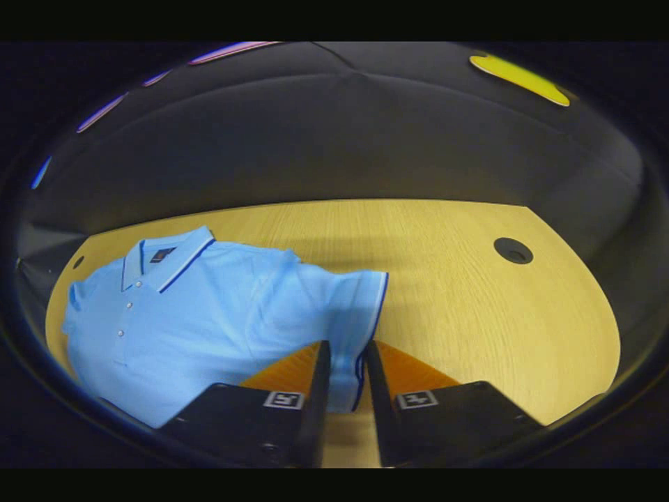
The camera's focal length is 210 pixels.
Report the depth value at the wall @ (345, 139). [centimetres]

22.5 cm

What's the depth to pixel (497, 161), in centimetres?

20.6 cm

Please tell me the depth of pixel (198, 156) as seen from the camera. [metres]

0.222 m

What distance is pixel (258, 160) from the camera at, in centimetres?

25.1 cm

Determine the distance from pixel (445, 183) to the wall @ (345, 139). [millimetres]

167 mm

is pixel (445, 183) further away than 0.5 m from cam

no

